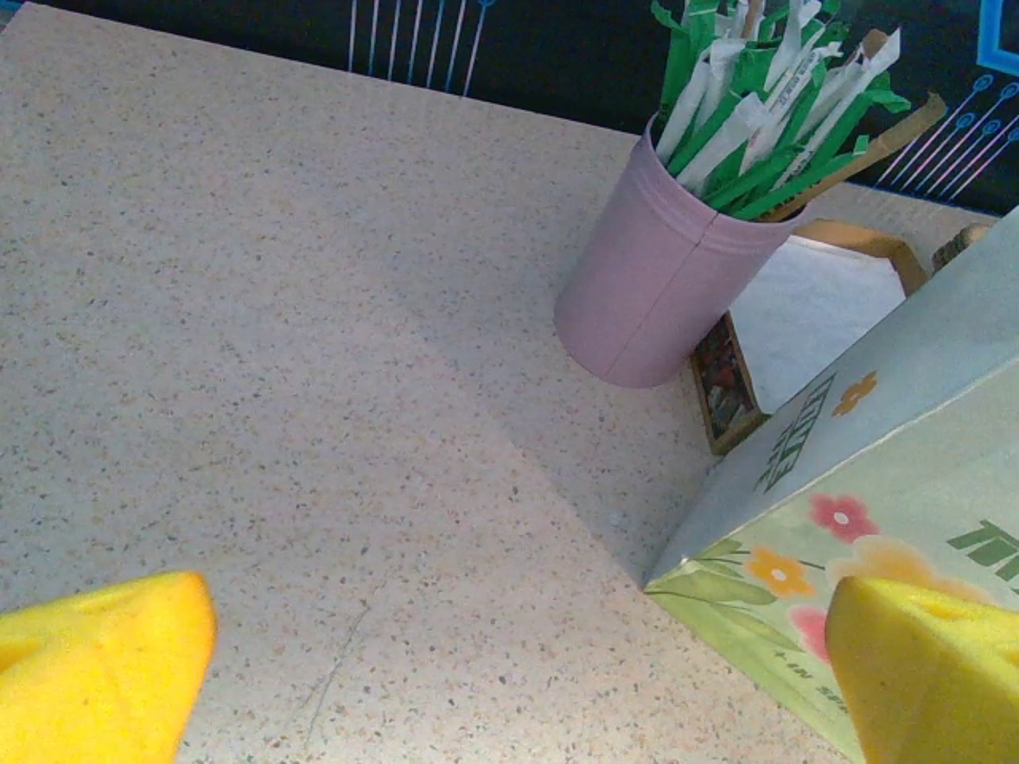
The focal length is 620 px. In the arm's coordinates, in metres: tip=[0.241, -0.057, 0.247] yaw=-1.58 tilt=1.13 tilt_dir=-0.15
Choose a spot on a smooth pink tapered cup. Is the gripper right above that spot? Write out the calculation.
Smooth pink tapered cup: pixel (666, 263)
Where the gripper would land: (368, 753)
Error right in the image ≈ 0.121 m
Error up in the image ≈ 0.235 m
Image right, in the arm's axes = (cos(yaw), sin(yaw)) = (cos(-1.58), sin(-1.58)) = (-0.009, -1.000)
Image up, in the arm's axes = (-sin(yaw), cos(yaw)) = (1.000, -0.009)
Move = error right × image right + error up × image up = 0.121 × (-0.009, -1.000) + 0.235 × (1.000, -0.009) = (0.234, -0.123) m
Goal = tip + move = (0.241, -0.057) + (0.234, -0.123) = (0.475, -0.180) m
Length of the move = √(0.234² + (-0.123)²) = 0.264 m
Lined up (within 0.02 m)? 0.264 ≥ 0.02, so no
